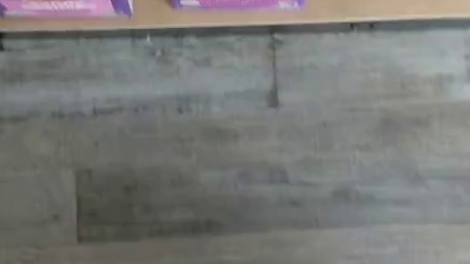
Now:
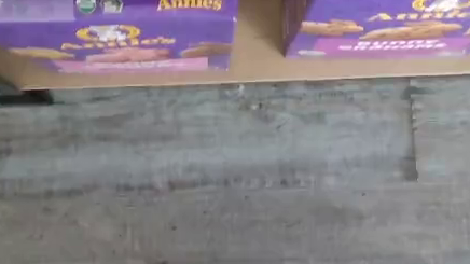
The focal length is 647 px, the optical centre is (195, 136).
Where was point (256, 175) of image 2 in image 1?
[159, 104]
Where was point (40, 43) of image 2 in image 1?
out of view
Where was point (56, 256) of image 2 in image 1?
[5, 167]
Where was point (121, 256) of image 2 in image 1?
[55, 166]
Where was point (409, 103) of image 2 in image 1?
[273, 52]
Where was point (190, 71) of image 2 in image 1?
[103, 17]
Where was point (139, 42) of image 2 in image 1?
out of view
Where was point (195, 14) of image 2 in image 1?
out of view
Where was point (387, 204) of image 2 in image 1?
[256, 125]
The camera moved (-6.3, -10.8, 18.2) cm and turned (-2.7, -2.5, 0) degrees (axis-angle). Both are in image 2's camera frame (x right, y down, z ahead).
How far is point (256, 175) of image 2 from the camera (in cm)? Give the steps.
Match in image 1: (159, 104)
Lens distortion: small
Without the rotation = (159, 104) rotated by (2.7, 2.5, 0) degrees = (187, 73)
Parallax in y = 73 - 175 = -102 px
Pixels from centre = 73 - 136 = -63 px
Depth = (focal length * move down - pixels from centre * move ahead) / parallax = (647 * (-10.8) - (-63) * 18.2) / (-102) = (-6987.6 - (-1146.6)) / (-102) = -5841 / (-102) = 57.3 cm
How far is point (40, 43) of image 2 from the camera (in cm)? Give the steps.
Match in image 1: out of view, so can't triangulate
Depth ~ 36.6 cm
